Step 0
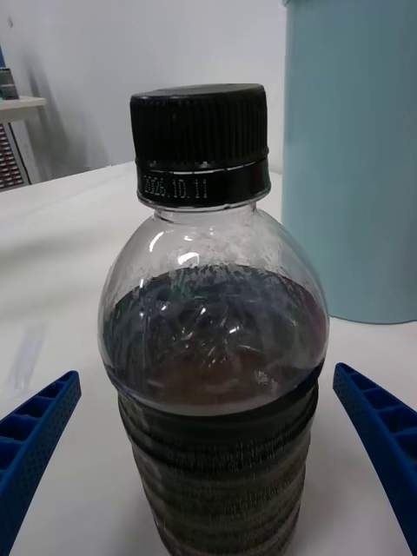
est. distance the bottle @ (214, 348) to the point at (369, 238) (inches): 8
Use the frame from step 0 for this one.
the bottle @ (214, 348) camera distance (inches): 3
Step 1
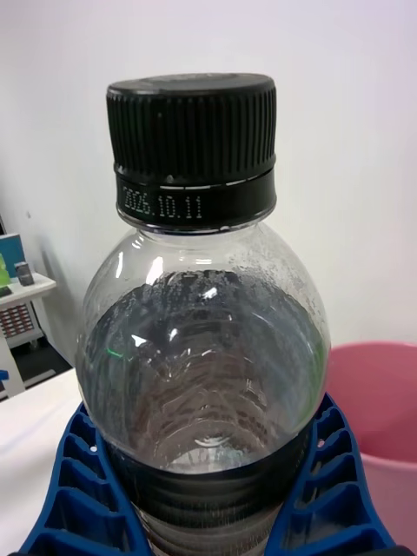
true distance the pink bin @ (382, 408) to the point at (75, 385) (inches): 28
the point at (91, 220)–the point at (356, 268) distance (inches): 41
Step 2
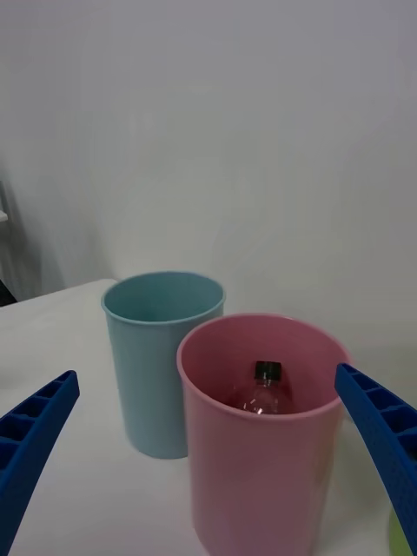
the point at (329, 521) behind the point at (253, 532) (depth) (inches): 3
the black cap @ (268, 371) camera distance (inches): 15
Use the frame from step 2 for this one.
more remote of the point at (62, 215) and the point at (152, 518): point at (62, 215)
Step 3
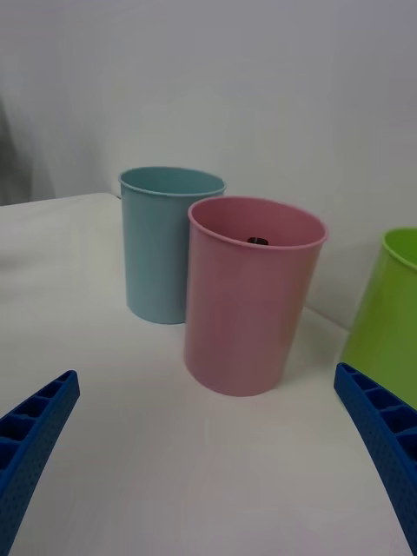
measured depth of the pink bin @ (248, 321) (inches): 15
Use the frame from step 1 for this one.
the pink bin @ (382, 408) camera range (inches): 14
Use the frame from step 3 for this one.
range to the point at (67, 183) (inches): 54
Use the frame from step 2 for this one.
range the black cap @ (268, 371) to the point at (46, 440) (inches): 12
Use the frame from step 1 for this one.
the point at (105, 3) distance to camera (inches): 30
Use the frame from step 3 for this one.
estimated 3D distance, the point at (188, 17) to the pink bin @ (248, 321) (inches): 25
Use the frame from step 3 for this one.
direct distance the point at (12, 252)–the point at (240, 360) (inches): 22
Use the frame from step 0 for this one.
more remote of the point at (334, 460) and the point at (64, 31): point at (64, 31)
